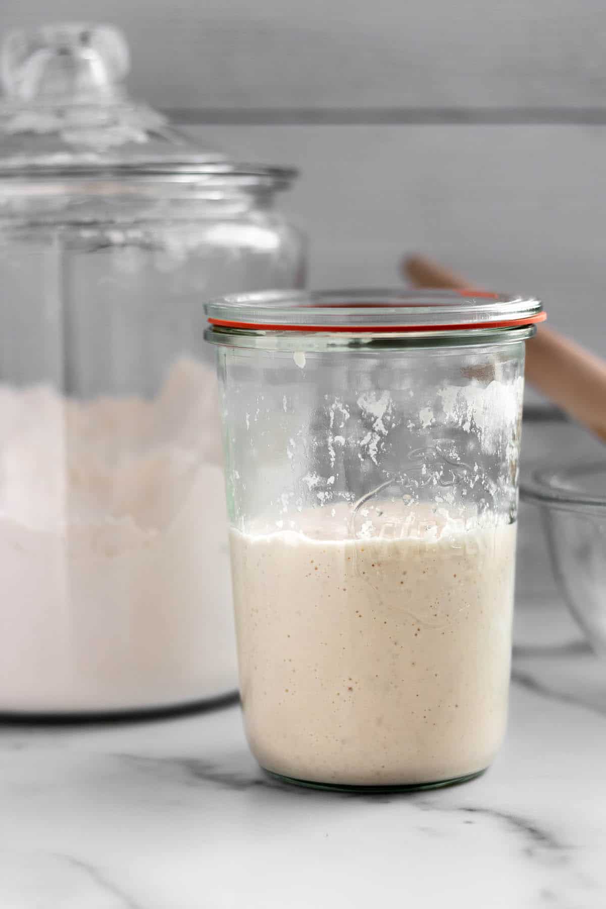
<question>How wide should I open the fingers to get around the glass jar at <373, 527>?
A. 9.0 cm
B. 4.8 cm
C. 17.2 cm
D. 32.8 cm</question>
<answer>A</answer>
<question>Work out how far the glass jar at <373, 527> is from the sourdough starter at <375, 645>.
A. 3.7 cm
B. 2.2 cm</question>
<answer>A</answer>
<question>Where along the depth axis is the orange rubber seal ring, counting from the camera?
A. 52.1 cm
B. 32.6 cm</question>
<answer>A</answer>
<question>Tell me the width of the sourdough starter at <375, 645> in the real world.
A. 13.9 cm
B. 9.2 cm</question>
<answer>B</answer>
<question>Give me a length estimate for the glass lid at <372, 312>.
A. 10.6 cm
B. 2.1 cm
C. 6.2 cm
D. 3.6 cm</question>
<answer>A</answer>
